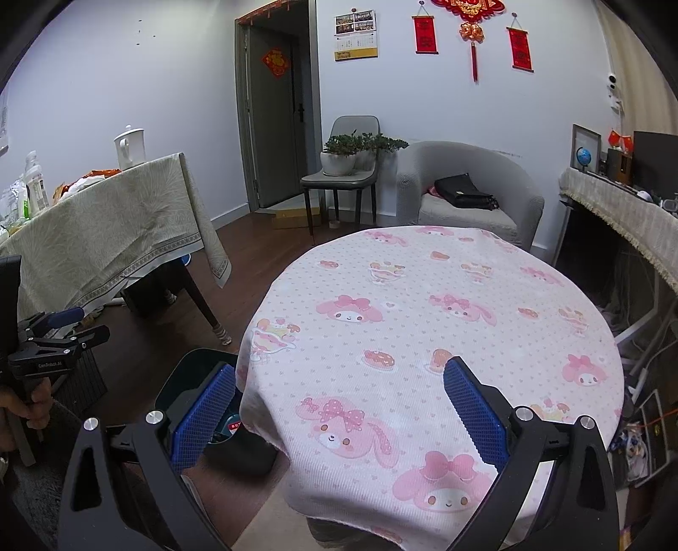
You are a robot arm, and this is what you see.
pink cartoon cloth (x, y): (444, 321)
